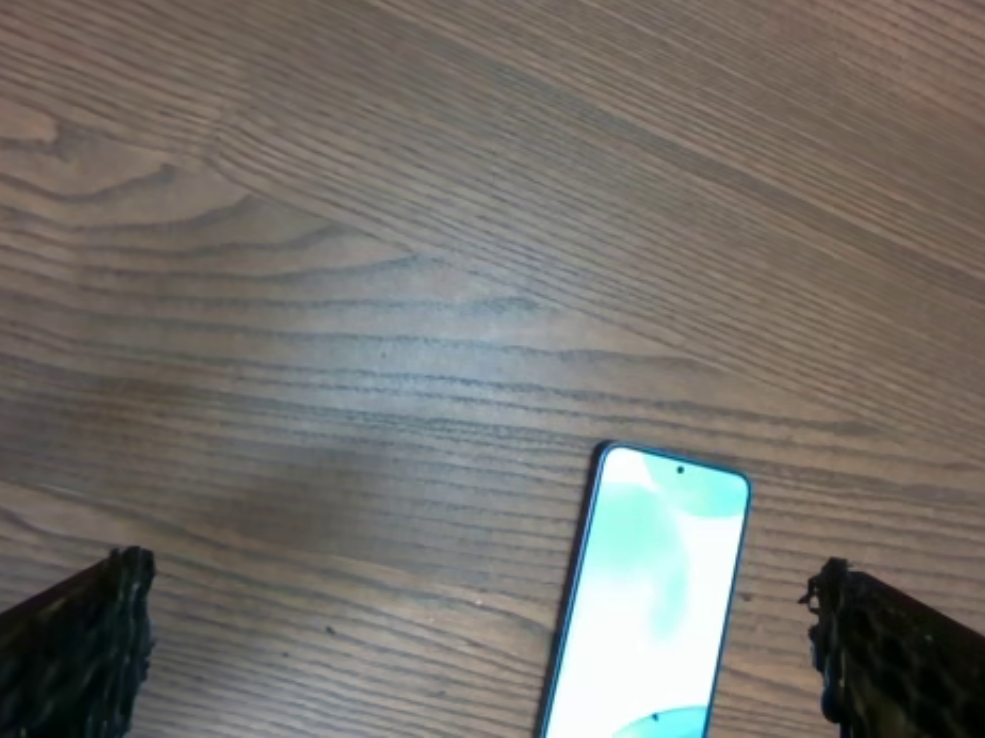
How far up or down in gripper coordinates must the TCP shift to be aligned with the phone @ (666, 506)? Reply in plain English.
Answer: The up/down move of the end effector in its own frame that lines it up with the phone @ (666, 506) is 0.114m down.
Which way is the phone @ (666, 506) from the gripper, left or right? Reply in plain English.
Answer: Aligning the TCP with the phone requires a shift to the right.
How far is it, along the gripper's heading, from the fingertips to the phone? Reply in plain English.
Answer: In the pointing direction, the distance still to close between the jaws and the phone is 0.165m.
